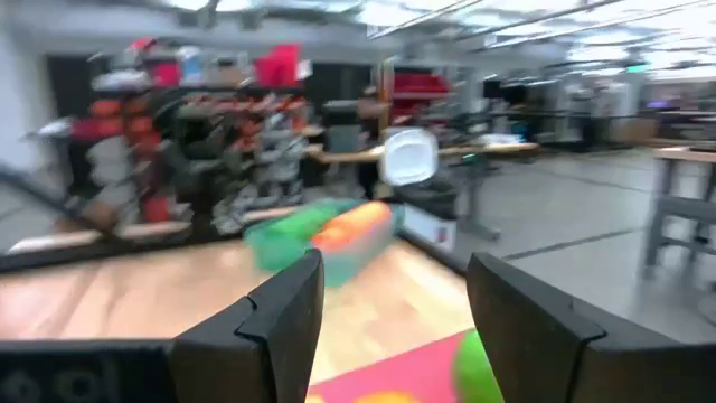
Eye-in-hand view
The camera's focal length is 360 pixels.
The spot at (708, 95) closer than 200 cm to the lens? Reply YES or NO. NO.
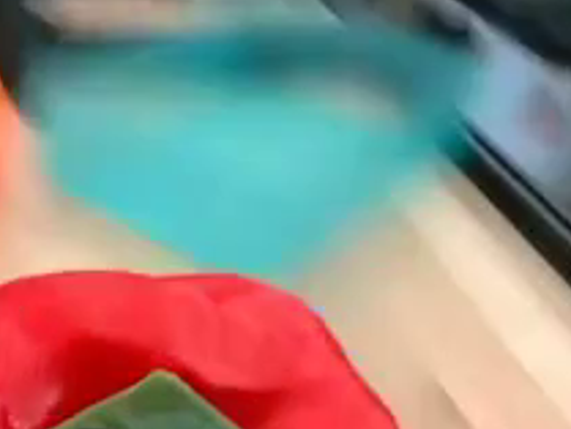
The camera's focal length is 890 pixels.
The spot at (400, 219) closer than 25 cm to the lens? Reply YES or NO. NO.
